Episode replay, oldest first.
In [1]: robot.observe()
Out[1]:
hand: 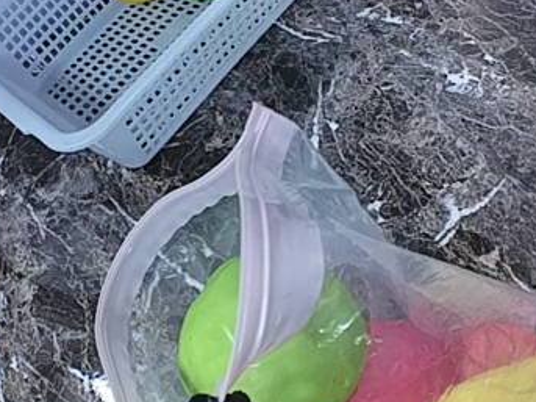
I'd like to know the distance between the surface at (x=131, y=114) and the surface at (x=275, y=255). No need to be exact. 26 cm
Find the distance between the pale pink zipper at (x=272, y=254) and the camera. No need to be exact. 12 cm
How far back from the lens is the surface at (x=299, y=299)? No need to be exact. 12 cm
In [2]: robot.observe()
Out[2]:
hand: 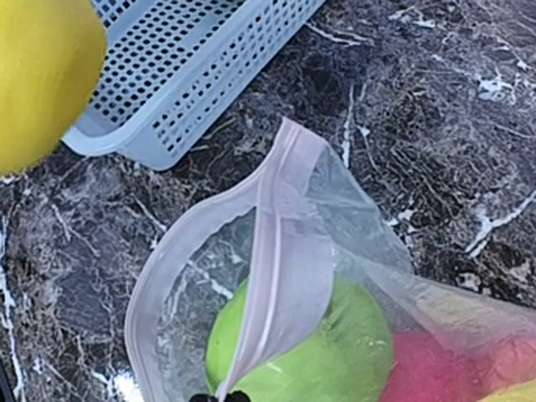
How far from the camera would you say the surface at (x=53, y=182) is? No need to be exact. 48 cm
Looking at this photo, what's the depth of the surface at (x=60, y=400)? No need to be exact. 38 cm
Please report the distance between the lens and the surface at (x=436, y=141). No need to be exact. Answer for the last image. 39 cm
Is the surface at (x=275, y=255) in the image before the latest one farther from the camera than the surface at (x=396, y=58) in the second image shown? no
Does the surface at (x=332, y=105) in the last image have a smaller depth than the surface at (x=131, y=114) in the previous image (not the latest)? no
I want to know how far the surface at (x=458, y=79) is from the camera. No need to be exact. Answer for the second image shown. 41 cm
